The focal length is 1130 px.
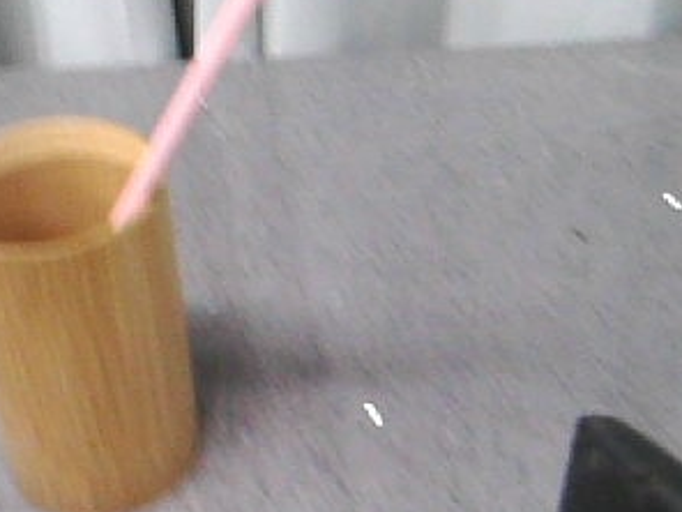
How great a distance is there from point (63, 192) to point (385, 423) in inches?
6.36

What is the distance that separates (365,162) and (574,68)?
0.155 meters

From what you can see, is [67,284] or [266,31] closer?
[67,284]

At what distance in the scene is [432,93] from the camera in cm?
67.3

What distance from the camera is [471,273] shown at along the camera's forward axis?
0.544 metres

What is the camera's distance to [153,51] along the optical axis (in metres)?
0.711

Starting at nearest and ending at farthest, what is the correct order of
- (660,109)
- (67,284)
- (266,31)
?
(67,284), (660,109), (266,31)

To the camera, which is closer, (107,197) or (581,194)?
(107,197)

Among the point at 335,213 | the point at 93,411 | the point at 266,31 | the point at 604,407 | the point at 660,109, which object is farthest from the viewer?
the point at 266,31

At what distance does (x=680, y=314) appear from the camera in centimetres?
52.0

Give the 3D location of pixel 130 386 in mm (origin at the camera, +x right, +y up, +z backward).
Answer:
(-74, -46, -395)

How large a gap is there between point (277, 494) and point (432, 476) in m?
0.060

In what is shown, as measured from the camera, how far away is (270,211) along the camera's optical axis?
58.7cm

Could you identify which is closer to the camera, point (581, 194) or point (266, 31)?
point (581, 194)

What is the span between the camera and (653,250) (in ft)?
1.822

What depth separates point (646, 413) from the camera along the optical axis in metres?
0.475

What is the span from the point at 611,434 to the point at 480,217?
1.537 ft

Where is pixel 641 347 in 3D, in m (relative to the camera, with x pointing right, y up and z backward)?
(0.126, -0.038, -0.505)

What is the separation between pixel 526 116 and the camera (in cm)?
65.1

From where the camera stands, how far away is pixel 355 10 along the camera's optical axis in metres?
0.716

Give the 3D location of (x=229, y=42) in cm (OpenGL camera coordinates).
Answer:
(-3.2, 6.2, -32.6)

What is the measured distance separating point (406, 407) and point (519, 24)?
1.115 feet

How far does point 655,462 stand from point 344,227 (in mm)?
471
